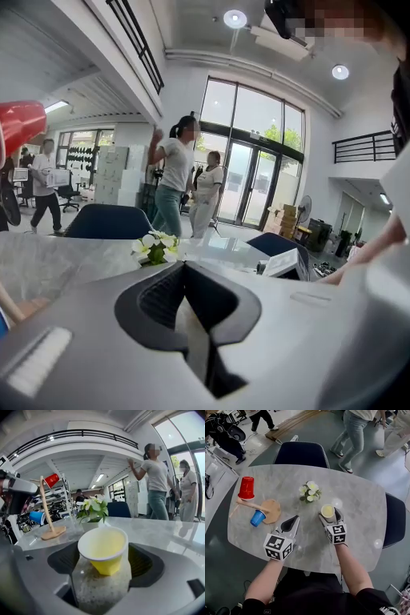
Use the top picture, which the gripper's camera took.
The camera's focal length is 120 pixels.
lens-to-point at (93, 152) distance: 2.7 m
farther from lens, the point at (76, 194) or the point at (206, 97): the point at (206, 97)
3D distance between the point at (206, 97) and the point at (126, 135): 2.6 m
